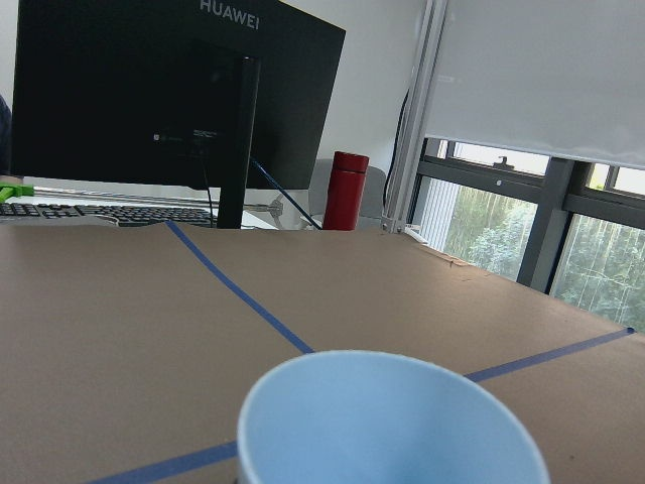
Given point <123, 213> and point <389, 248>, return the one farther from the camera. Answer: Point <123, 213>.
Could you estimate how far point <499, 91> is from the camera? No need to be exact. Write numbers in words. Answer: Two thousand forty-three millimetres.
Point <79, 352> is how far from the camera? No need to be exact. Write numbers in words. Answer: Two hundred eighty-five millimetres.
